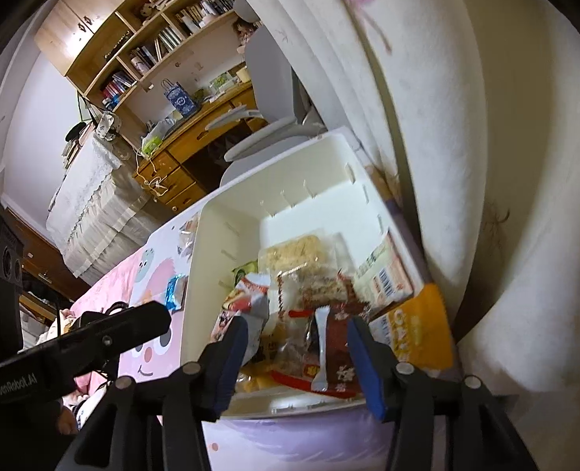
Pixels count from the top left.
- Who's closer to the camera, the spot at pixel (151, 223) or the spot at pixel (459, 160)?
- The spot at pixel (459, 160)
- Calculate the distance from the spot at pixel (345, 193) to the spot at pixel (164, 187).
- 1.46 m
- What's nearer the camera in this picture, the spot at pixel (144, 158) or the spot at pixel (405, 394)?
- The spot at pixel (405, 394)
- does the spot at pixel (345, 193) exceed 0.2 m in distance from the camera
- Yes
